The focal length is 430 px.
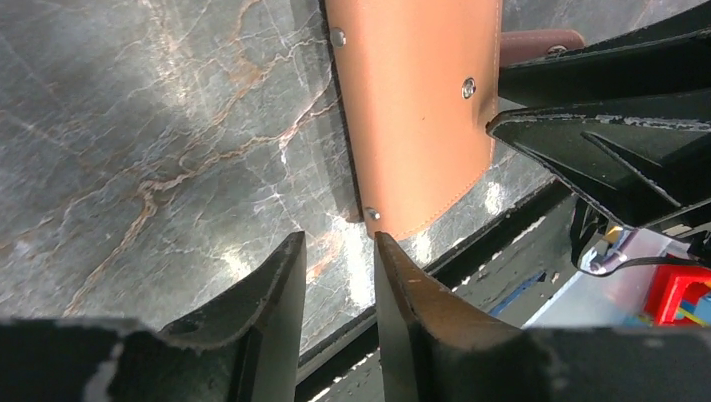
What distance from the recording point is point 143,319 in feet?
0.474

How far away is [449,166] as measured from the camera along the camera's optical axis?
0.186m

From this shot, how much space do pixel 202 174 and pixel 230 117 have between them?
0.020 m

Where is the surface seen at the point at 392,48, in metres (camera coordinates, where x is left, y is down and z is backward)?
(-0.012, -0.050, -0.141)

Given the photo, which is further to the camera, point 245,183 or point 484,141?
point 484,141

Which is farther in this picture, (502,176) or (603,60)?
(502,176)

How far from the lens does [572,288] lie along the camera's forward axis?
44.8 cm

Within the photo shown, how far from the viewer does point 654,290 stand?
2.394ft

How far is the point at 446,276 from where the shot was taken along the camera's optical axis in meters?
0.281

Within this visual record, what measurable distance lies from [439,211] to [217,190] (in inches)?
3.78

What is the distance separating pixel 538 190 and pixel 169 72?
30.6cm

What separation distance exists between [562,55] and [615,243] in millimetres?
351

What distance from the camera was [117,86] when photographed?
11.1 cm

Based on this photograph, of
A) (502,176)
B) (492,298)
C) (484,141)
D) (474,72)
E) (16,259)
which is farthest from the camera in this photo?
(492,298)

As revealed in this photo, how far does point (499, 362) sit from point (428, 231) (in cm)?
19.9

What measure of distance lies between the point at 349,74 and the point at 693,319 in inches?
32.45

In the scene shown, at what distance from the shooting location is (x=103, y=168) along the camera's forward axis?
0.117 m

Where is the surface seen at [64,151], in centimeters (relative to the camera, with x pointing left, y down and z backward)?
(7.6, -1.3, -10.9)

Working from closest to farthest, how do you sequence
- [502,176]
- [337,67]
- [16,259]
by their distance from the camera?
1. [16,259]
2. [337,67]
3. [502,176]

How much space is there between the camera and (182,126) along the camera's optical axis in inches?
4.99

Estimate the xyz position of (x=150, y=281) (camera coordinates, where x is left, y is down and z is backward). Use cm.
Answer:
(6.7, 2.6, -14.0)

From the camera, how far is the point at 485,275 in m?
0.305

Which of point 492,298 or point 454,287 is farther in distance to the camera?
point 492,298
